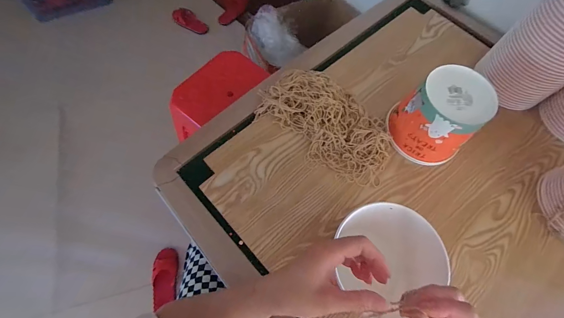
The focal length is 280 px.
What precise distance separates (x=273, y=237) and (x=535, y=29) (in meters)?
0.67

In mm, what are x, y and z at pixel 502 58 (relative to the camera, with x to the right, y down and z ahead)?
(499, -227, 640)

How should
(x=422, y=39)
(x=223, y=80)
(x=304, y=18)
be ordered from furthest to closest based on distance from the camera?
(x=304, y=18) → (x=223, y=80) → (x=422, y=39)

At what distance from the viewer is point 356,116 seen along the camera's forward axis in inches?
23.83

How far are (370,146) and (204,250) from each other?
0.39 meters

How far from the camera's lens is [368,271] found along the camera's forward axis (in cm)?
30.7

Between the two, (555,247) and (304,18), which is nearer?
(555,247)

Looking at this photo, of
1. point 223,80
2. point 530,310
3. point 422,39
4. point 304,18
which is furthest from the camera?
point 304,18

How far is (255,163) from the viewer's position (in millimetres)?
584

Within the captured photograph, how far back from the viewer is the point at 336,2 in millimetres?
1085

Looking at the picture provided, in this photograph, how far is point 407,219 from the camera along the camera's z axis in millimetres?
425

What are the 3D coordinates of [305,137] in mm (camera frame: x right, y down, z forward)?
(50, -46, 607)

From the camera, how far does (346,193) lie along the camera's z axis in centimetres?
57.0

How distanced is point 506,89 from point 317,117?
448mm

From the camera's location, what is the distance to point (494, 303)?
0.50 metres

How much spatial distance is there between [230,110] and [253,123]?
0.07m

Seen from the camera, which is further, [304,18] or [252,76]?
[304,18]

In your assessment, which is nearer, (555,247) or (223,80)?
(555,247)

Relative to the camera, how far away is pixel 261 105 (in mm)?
632

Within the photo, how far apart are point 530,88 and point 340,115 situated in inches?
16.24

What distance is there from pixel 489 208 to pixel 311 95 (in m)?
0.42

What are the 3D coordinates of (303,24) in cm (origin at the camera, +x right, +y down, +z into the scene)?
(7.9, -50.3, 106.0)

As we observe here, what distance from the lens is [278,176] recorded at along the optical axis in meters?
0.58
